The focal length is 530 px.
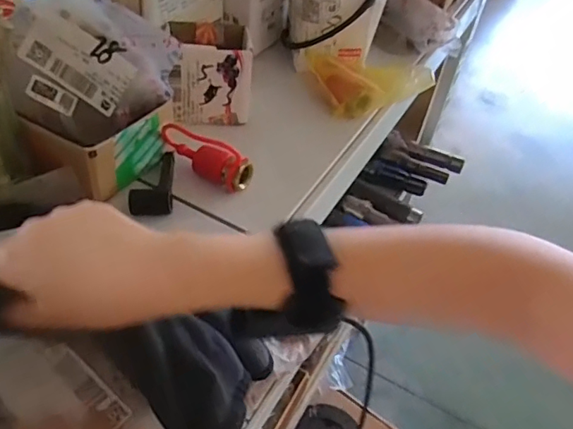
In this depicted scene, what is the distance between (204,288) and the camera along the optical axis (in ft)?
0.942

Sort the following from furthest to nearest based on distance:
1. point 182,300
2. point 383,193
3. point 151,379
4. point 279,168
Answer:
point 383,193 > point 279,168 > point 151,379 > point 182,300

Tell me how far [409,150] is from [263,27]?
544 mm

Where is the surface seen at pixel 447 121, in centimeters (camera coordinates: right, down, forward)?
(72.4, -41.8, 238.0)

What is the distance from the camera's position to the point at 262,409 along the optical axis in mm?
720

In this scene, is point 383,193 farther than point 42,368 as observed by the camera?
Yes

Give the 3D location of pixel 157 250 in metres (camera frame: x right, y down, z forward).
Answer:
(-0.071, 0.020, 0.289)

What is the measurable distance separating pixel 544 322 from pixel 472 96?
2.214 m

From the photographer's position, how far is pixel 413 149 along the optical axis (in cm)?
108.4

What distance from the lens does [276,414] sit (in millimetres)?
1016

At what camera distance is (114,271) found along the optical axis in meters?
0.287

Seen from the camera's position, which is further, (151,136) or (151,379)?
(151,136)

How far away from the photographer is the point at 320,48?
60.9 cm

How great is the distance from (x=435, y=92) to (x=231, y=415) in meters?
0.850

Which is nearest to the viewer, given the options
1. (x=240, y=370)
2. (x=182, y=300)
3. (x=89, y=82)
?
(x=182, y=300)

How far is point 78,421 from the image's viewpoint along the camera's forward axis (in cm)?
32.4

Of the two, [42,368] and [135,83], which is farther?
[135,83]

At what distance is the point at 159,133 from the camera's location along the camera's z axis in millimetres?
473

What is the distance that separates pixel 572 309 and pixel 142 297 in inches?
8.66

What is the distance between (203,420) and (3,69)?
1.063ft

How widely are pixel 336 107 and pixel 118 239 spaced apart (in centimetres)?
34.8

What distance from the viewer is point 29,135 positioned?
1.401 ft

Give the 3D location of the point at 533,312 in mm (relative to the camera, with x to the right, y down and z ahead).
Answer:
(129, 51, 275)
